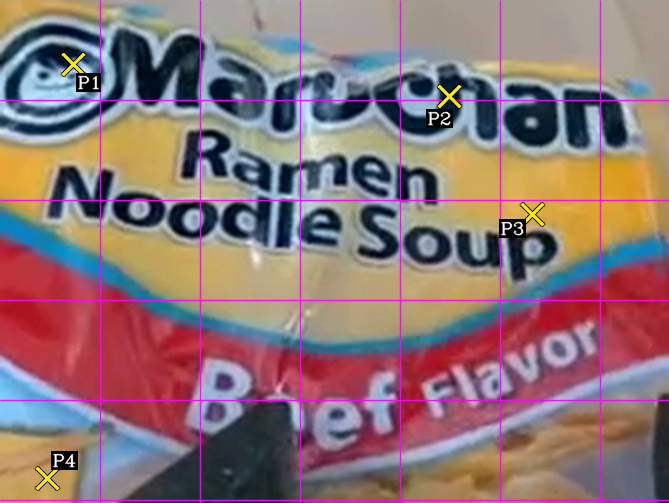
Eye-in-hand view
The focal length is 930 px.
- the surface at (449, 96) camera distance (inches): 5.4
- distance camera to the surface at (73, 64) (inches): 5.2
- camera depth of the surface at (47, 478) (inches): 4.0
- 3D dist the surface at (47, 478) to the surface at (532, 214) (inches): 2.7
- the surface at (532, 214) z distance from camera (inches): 5.0
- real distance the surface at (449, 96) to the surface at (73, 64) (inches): 2.1
